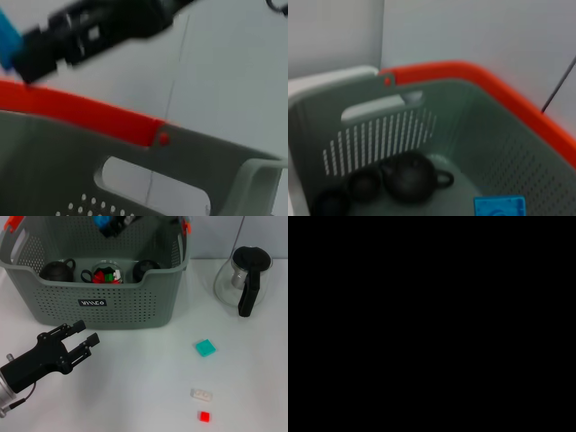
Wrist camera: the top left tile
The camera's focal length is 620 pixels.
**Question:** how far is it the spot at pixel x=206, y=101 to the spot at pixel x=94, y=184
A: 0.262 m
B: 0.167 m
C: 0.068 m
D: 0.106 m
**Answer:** A

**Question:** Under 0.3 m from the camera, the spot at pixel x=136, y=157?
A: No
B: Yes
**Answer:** A

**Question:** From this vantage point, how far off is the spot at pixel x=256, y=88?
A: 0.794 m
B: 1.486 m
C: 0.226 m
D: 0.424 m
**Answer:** A

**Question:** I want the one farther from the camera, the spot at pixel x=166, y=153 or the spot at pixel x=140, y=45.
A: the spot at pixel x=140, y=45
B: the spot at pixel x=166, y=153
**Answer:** A

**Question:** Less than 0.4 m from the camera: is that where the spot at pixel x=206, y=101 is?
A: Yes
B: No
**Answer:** B

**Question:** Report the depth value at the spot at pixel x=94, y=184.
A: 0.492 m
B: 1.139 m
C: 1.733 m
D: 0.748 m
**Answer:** A

